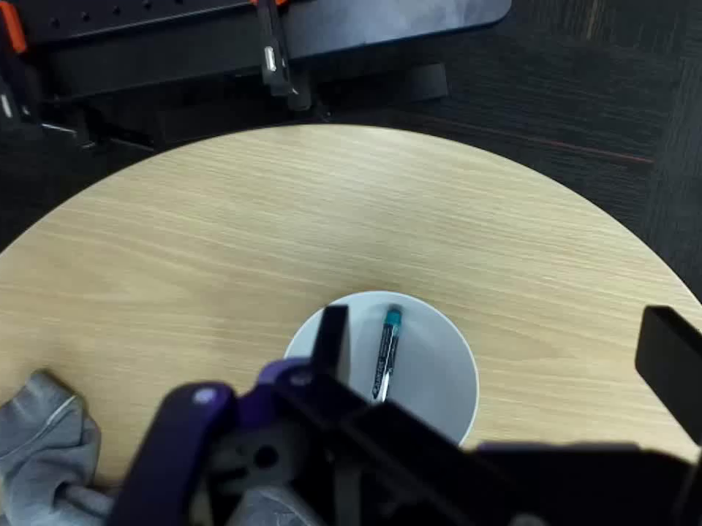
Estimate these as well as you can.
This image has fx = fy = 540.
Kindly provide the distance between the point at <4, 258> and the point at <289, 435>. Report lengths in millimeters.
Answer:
509 mm.
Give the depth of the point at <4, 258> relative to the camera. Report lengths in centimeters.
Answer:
51.8 cm.
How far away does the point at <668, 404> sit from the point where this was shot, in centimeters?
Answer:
13.7 cm.
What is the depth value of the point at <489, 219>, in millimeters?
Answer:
495 mm.
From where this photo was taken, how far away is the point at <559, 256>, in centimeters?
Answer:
49.5 cm.
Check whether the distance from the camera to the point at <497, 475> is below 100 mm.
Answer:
Yep.
